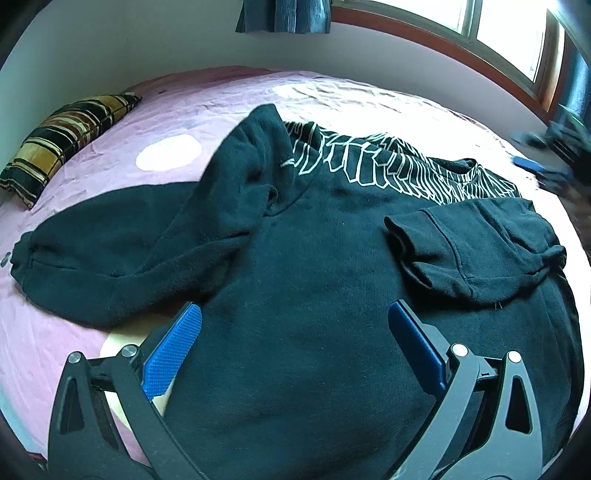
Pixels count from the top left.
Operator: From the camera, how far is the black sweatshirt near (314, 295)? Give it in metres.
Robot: approximately 0.156 metres
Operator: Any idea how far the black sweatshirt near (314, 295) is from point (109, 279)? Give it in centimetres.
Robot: approximately 16.7 centimetres
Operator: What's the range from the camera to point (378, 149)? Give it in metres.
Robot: approximately 0.261 metres
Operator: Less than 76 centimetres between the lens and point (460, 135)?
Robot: yes
